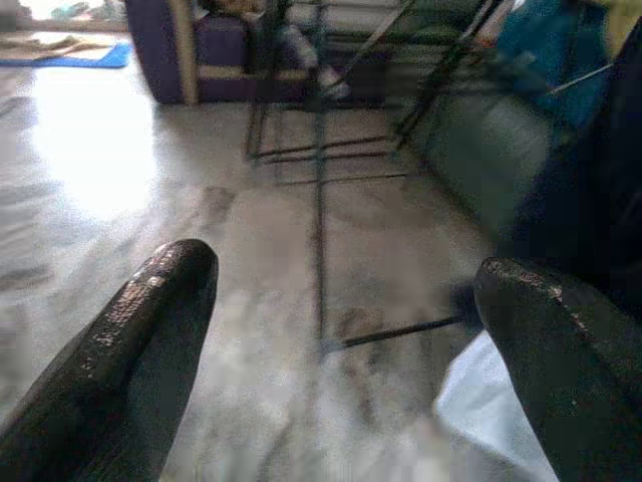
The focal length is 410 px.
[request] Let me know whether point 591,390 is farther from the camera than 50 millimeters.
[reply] yes
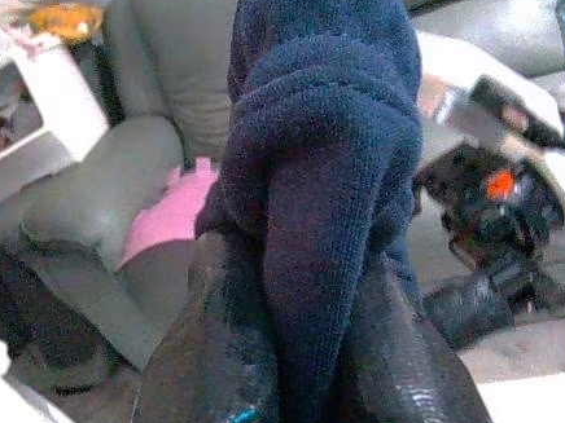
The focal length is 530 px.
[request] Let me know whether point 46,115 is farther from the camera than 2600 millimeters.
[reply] no
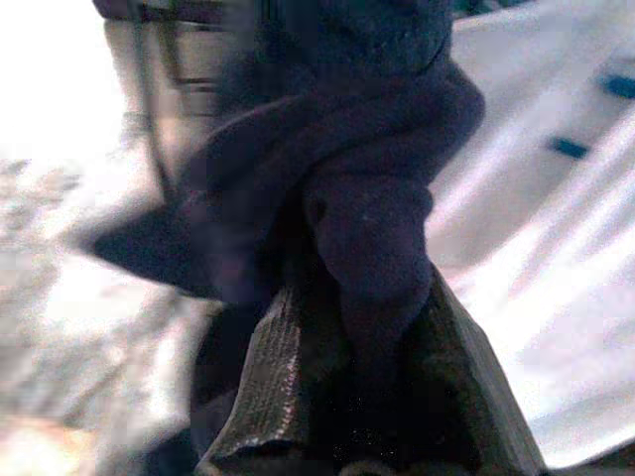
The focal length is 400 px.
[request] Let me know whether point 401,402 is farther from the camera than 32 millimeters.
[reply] yes
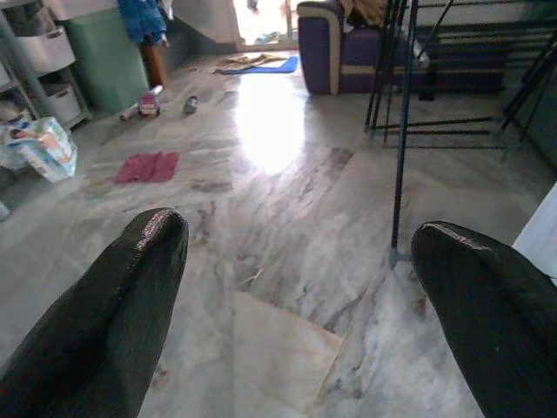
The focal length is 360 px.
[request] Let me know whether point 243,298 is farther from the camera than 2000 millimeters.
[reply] no
